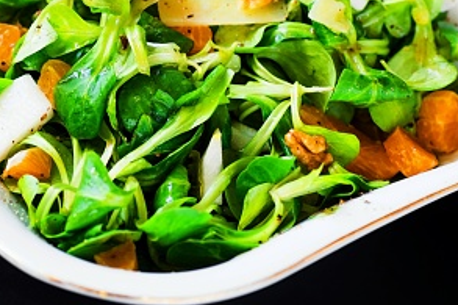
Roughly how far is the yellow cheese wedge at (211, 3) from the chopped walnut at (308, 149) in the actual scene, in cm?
7.4 cm

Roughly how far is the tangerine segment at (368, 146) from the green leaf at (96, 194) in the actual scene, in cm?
10.8 cm

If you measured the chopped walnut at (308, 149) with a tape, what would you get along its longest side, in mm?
17 mm

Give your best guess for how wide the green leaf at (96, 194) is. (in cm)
2.0 cm

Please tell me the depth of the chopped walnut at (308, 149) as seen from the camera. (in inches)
21.7 in

